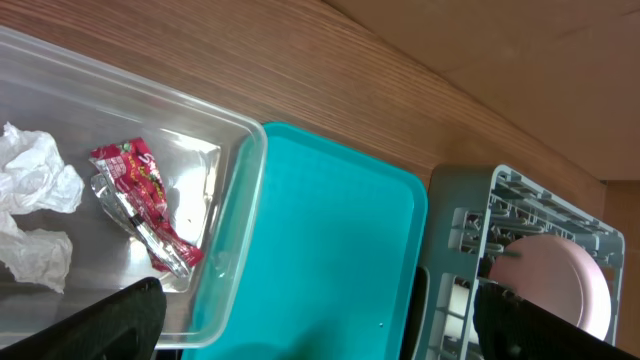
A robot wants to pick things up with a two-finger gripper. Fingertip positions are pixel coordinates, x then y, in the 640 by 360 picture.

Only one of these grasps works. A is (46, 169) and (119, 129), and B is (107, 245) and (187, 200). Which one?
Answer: B

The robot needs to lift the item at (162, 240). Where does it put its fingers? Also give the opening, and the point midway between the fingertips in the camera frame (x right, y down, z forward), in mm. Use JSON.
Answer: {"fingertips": [[101, 221], [174, 198]], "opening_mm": 64, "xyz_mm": [-172, 27, 307]}

